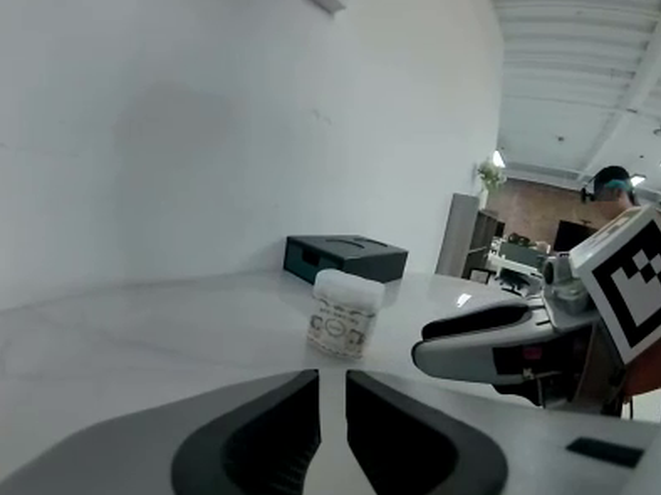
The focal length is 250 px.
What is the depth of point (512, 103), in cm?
272.2
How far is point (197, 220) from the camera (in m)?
0.360
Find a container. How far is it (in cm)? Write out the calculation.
Pixel: (346, 311)
Edge pixels: (315, 307), (373, 325)
Size in pixels = sqrt((373 - 315)^2 + (325 - 307)^2) = 61 px
True size: about 6.0 cm
Depth = focal length * true size / size in pixels = 250 * 6.0 / 61 = 24.6 cm
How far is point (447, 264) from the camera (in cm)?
125.7
